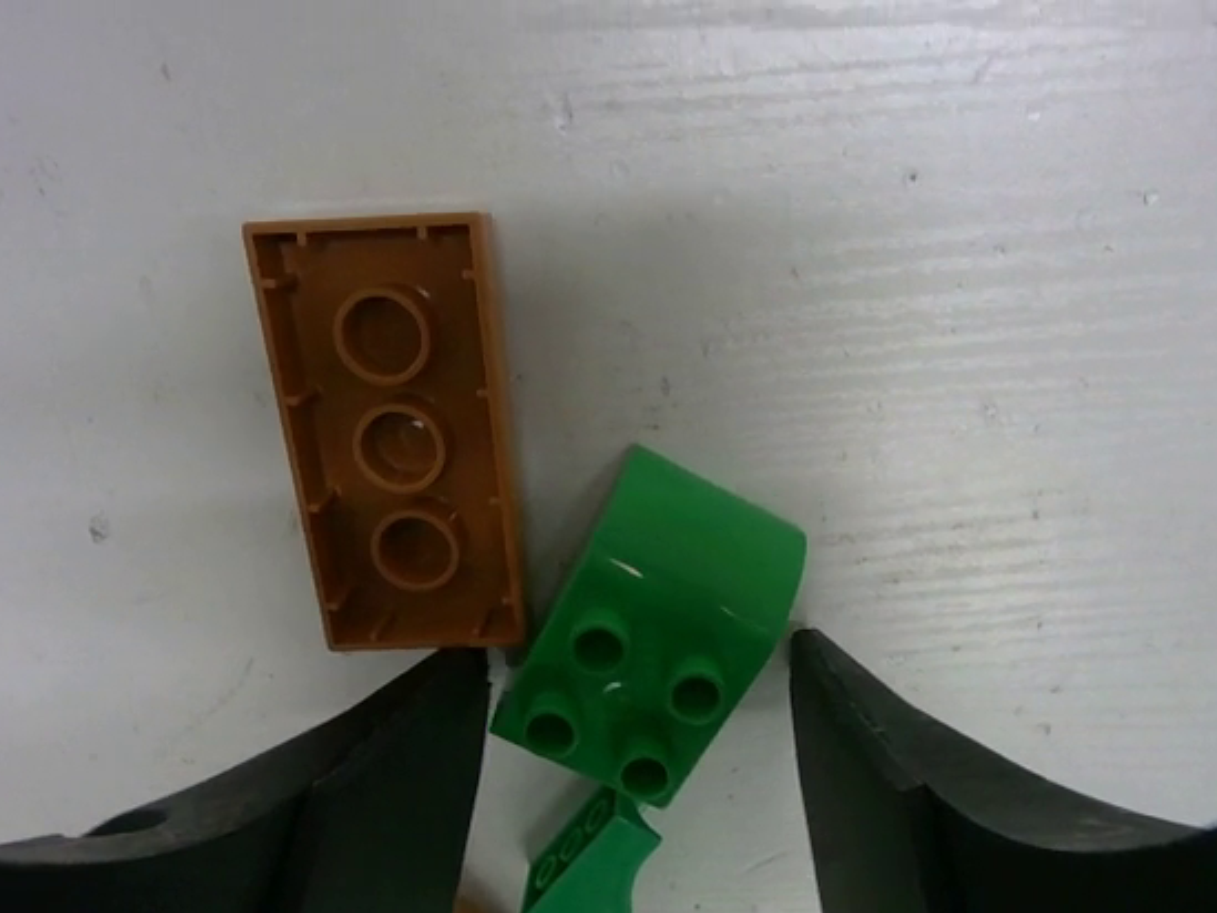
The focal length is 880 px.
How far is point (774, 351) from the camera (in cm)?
13.2
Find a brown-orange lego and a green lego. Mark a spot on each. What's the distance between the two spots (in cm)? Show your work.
Brown-orange lego: pixel (382, 326), depth ≈ 12.5 cm
Green lego: pixel (668, 619), depth ≈ 12.9 cm
Gap in the image plane ≈ 5.9 cm
Depth gap = 12.9 − 12.5 = 0.4 cm
Distance = √(gap in the image plane² + depth gap²) = √(5.9² + 0.4²) = 5.9 cm
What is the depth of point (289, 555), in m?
0.144
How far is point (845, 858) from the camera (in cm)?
10.4
